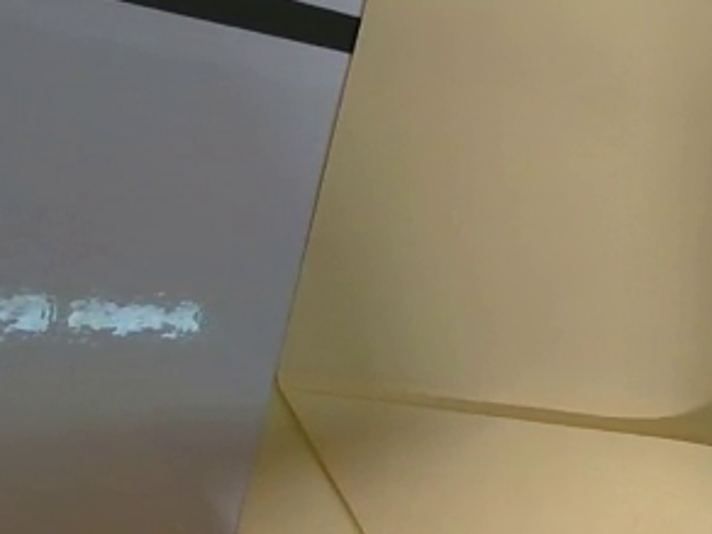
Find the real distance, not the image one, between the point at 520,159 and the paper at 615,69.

22 millimeters

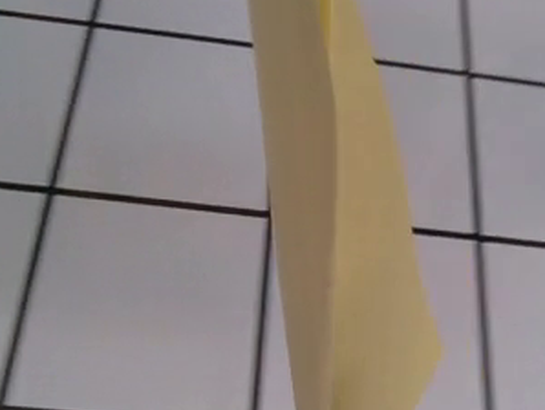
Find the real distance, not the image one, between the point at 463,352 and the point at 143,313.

140 millimeters

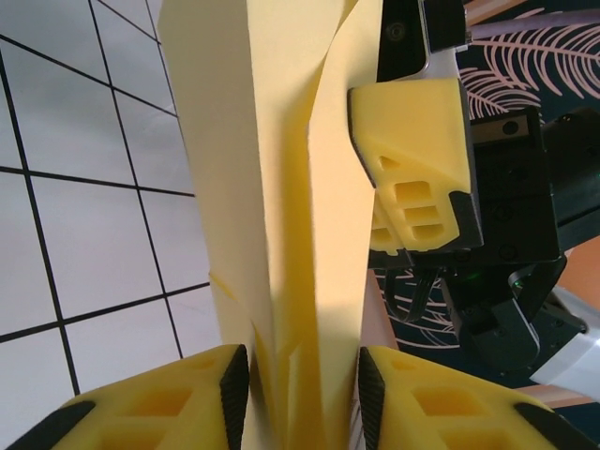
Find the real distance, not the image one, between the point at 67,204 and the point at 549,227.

286 millimeters

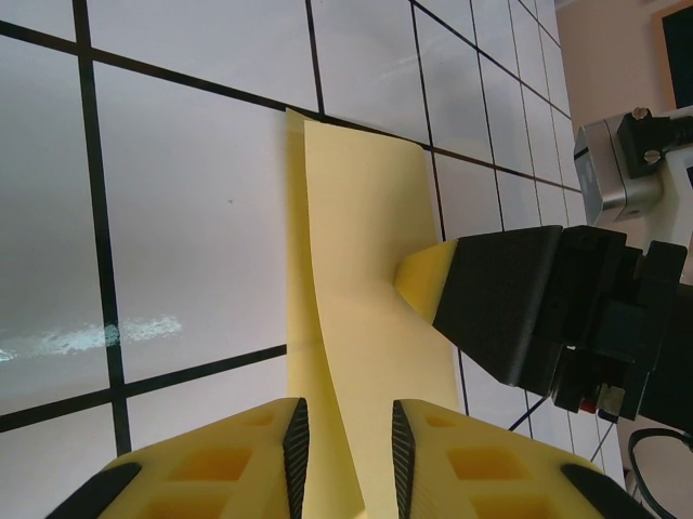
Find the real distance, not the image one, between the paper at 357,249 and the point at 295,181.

46 millimeters

